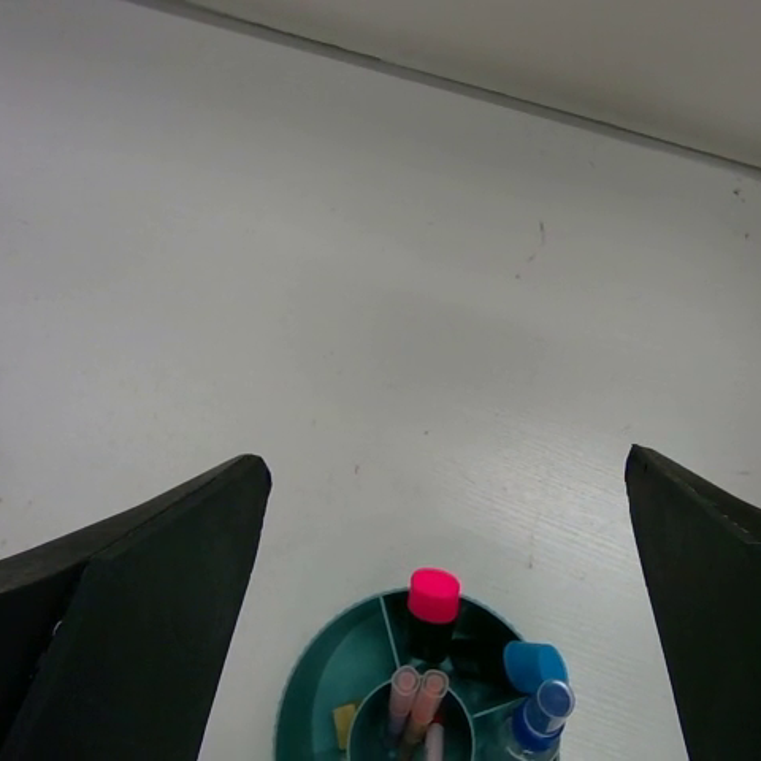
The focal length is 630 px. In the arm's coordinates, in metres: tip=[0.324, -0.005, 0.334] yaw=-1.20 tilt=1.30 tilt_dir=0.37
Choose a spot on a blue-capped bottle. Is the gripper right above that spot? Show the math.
Blue-capped bottle: pixel (533, 728)
Spot straight below the gripper: (460, 574)
Gap right in the picture ≈ 0.033 m
Gap up in the picture ≈ -0.071 m
Picture right, in the arm's axes = (cos(yaw), sin(yaw)) = (cos(-1.20), sin(-1.20)) = (0.362, -0.932)
Picture up, in the arm's axes = (-sin(yaw), cos(yaw)) = (0.932, 0.362)
Move = gap right * picture right + gap up * picture up = 0.033 * (0.362, -0.932) + (-0.071) * (0.932, 0.362) = (-0.054, -0.056) m
Goal = tip + move = (0.324, -0.005) + (-0.054, -0.056) = (0.270, -0.061) m
Length of the move = sqrt((-0.054)^2 + (-0.056)^2) = 0.078 m
Lined up (within 0.02 m)? 0.078 >= 0.02, so no
